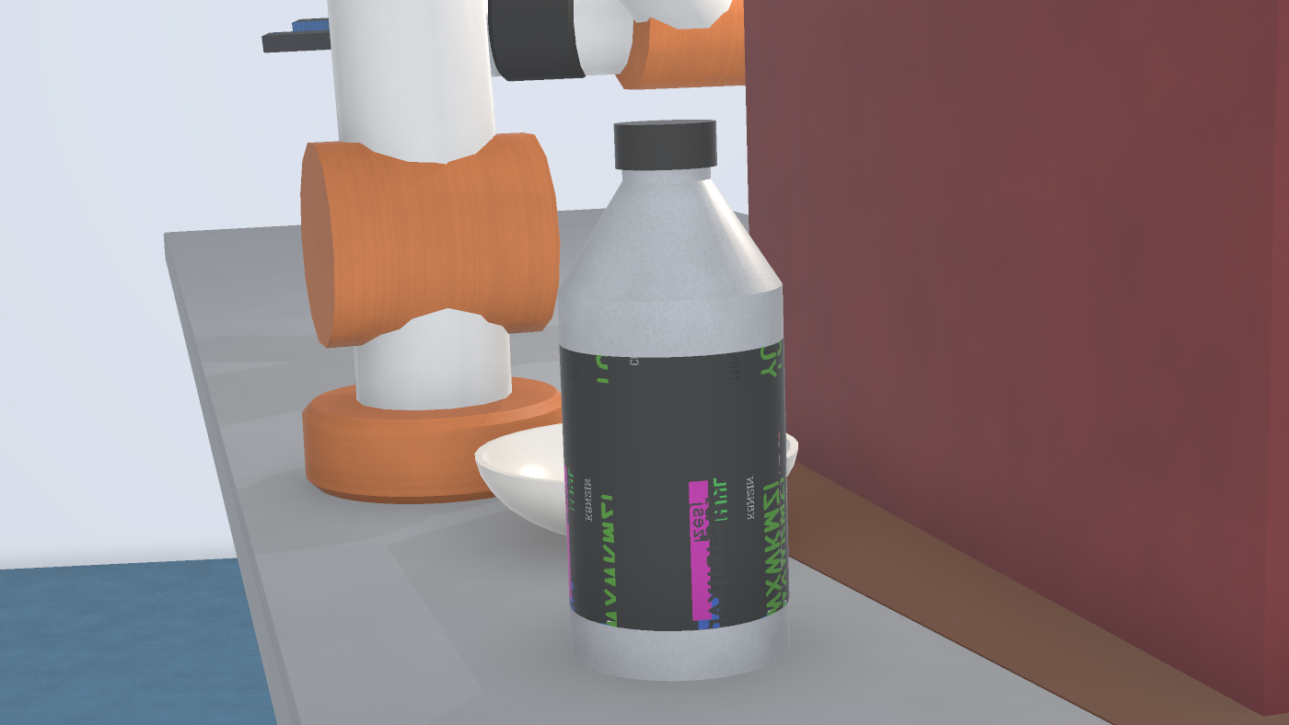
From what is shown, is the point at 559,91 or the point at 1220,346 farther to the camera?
the point at 559,91

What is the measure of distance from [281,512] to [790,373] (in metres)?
0.224

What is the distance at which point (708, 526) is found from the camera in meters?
0.558

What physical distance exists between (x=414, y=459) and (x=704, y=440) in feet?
0.843

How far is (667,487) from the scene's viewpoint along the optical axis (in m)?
0.555

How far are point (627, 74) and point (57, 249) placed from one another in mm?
2773

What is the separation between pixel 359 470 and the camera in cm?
79.3

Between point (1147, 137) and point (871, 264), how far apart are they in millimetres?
207

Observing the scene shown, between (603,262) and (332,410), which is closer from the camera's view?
(603,262)

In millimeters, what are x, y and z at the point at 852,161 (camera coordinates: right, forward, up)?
(81, 760, 78)

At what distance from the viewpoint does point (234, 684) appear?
9.973 feet

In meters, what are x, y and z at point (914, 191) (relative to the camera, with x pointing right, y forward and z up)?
(0.098, 0.706, 0.062)

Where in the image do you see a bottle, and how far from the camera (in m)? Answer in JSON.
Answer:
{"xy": [674, 424], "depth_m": 0.552}

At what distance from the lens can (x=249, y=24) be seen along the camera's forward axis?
364.1cm

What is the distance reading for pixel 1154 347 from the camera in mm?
557

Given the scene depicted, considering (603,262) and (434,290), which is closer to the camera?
(603,262)

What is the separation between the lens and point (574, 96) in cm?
370.3

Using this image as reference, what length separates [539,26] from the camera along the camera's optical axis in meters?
1.127
